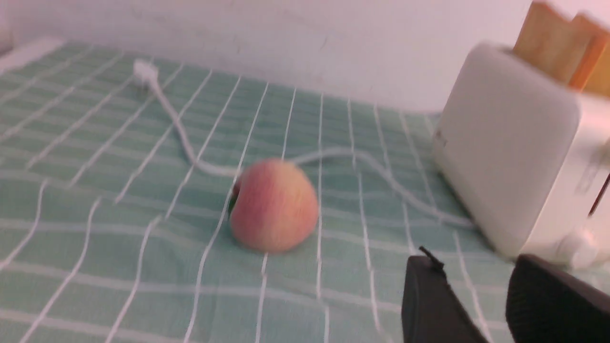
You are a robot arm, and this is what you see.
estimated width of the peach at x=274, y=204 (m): 0.075
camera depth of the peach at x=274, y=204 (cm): 34.1
